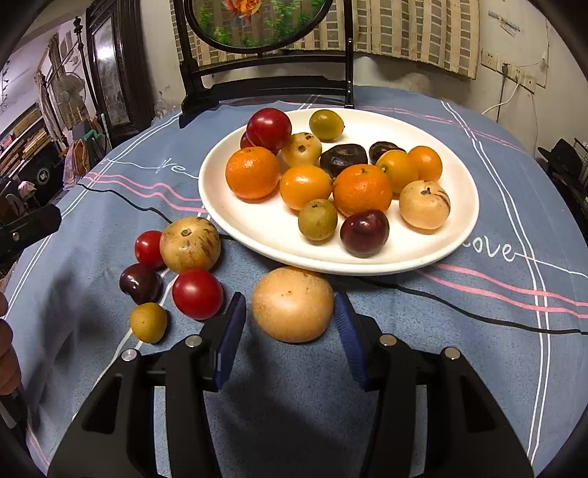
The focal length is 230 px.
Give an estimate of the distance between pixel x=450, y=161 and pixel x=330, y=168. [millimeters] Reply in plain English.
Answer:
The straight-line distance between pixel x=450, y=161 and pixel x=330, y=168 is 133 mm.
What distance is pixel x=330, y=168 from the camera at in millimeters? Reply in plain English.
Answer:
The distance from the camera to pixel x=330, y=168 is 189 mm.
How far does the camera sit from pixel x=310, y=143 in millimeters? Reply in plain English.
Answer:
As far as I can tell, pixel x=310, y=143 is 192 mm from the camera.
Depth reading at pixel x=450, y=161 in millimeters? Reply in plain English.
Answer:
From the viewpoint of this photo, pixel x=450, y=161 is 181 mm away.
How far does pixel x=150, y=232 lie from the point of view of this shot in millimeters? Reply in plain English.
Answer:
As far as I can tell, pixel x=150, y=232 is 155 mm from the camera.
